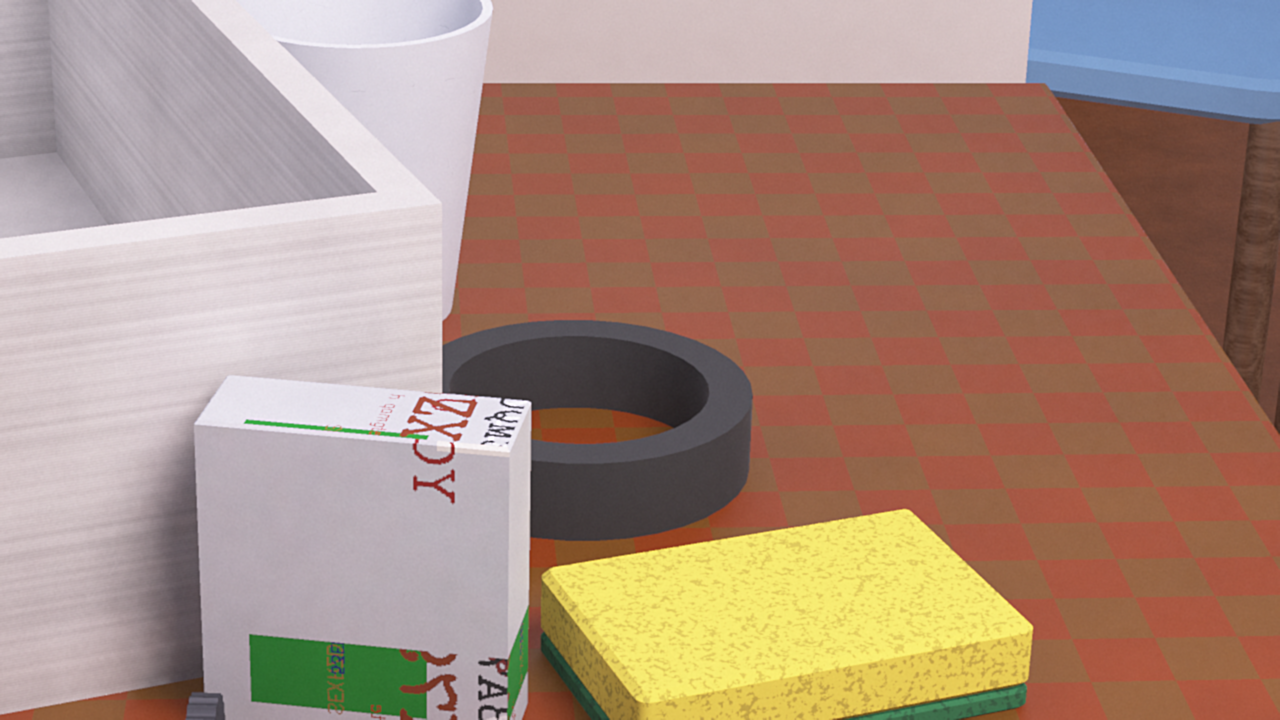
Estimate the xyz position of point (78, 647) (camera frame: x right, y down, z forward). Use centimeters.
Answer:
(-13.9, 7.1, 70.7)

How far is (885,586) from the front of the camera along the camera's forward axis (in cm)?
72.8

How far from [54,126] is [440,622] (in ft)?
1.463

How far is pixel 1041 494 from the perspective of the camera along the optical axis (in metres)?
0.833

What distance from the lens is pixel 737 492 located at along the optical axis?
32.53 inches

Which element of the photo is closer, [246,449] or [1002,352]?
[246,449]

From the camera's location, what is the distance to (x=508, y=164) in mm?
1077

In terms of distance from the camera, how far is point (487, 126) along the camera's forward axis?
1.115 metres

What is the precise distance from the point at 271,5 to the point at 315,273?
26.0 centimetres

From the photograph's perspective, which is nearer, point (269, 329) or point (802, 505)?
point (269, 329)

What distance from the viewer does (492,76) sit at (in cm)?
125.3

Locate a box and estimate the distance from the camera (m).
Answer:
[363,552], 0.673 m

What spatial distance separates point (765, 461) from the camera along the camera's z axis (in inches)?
33.39

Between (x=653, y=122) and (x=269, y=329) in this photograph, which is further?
(x=653, y=122)

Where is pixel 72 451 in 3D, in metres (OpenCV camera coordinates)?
(-0.136, 0.022, 0.686)

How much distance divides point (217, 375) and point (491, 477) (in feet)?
0.261

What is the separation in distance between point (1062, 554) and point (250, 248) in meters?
0.253

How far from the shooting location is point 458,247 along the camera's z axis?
935 millimetres
